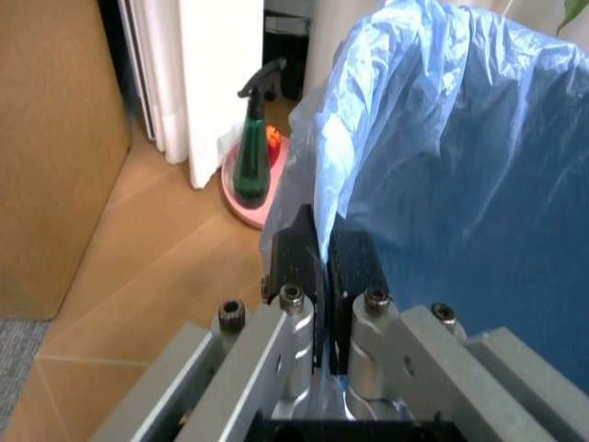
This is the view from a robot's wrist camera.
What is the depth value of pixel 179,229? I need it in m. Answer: 0.586 metres
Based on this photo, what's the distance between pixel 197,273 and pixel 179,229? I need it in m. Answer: 0.086 metres
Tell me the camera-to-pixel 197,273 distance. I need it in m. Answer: 0.546 metres
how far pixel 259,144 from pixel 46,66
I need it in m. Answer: 0.323 metres
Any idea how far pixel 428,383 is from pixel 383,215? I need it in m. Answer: 0.163 metres
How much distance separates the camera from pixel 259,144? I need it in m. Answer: 0.566 metres
